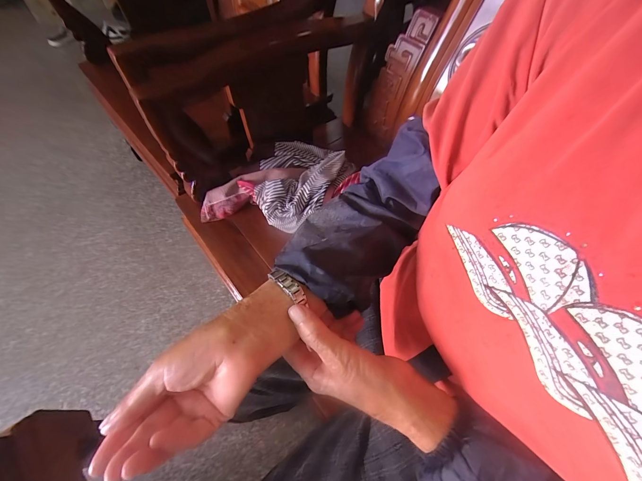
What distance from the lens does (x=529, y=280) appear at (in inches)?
6.50

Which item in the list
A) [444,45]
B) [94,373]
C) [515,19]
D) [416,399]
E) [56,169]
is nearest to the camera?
[515,19]

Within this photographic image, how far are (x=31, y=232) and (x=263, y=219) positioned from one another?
1138 mm

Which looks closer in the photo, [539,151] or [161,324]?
[539,151]

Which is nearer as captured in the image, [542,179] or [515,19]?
[542,179]

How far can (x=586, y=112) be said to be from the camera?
14.5 centimetres

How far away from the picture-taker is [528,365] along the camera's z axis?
175 millimetres

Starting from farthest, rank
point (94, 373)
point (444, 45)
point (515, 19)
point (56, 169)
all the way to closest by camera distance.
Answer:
point (56, 169), point (94, 373), point (444, 45), point (515, 19)

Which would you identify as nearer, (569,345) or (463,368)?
(569,345)

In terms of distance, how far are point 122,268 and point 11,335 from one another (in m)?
0.363

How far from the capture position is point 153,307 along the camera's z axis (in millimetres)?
949

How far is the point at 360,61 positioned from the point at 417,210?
629 millimetres

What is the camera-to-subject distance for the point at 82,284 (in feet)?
3.293

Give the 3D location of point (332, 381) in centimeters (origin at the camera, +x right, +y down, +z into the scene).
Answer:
(0.9, 11.8, 23.4)

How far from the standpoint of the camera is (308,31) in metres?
0.580

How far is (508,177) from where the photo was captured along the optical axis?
0.565ft

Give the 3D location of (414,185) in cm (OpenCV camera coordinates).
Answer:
(8.9, -5.2, 26.6)

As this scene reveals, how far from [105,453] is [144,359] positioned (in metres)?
0.800

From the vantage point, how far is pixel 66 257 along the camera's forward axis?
106.0 centimetres

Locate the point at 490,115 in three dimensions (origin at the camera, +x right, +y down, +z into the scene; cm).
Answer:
(12.0, -8.8, 19.8)

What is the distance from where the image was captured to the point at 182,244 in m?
1.064

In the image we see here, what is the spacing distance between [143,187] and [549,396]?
1467 mm

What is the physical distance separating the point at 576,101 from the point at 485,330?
0.492 ft
